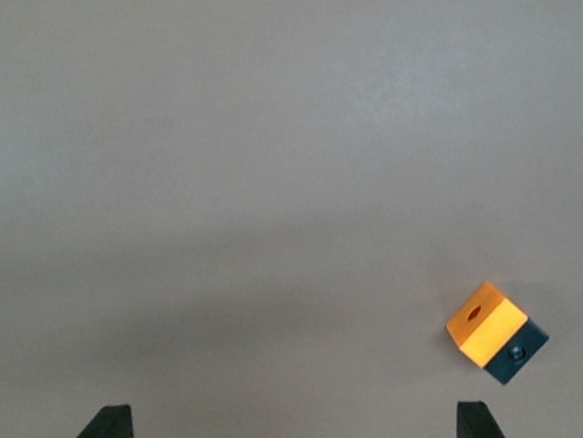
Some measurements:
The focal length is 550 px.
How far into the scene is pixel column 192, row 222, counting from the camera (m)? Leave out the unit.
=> 0.642
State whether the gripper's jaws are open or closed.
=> Open
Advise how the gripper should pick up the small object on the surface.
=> Rotate the gripper to line up with the object's angled sides, then close gently on two opposite faces.
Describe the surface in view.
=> It is a plain, smooth grey surface with soft shadows and faint reflections of light.
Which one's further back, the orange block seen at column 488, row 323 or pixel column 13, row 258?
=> pixel column 13, row 258
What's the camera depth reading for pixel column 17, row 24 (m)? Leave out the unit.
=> 0.628
